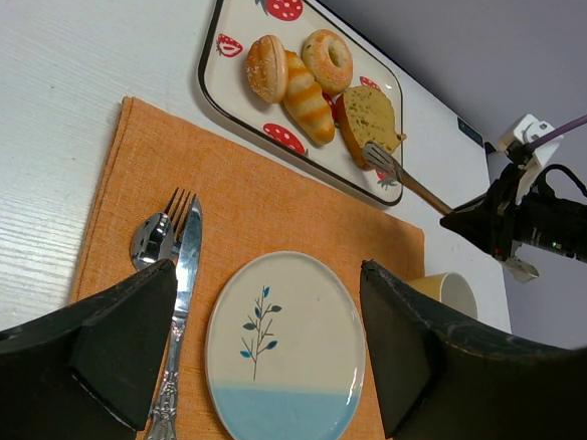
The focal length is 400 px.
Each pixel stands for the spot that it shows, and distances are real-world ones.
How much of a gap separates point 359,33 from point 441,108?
9.58 inches

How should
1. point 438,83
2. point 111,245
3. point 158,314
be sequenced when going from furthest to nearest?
point 438,83
point 111,245
point 158,314

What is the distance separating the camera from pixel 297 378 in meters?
0.400

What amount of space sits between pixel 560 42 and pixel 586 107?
0.195 m

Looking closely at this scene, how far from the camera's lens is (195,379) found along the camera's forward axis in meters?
0.339

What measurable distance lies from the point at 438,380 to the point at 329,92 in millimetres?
534

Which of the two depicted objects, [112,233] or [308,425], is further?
[308,425]

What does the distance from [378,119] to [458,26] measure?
24.7 centimetres

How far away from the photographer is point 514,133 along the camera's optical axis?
381 mm

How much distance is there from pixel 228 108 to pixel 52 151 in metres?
0.194

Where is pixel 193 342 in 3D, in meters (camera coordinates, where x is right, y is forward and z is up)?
(-0.089, 0.348, -0.109)

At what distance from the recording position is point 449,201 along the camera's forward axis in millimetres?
739

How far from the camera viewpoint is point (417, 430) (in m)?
0.086

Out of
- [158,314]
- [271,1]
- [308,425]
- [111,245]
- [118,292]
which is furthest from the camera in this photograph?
[271,1]

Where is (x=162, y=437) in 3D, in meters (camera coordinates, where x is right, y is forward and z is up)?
(-0.104, 0.306, -0.173)

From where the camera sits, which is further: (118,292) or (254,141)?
(254,141)

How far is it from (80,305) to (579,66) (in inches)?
35.13

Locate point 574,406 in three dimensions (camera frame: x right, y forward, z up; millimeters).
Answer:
(32, 45, -21)

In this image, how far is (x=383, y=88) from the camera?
0.681 metres

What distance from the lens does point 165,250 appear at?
337mm

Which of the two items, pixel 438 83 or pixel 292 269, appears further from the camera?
pixel 438 83

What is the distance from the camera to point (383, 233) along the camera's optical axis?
0.556 meters

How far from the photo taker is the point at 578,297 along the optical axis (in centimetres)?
74.9
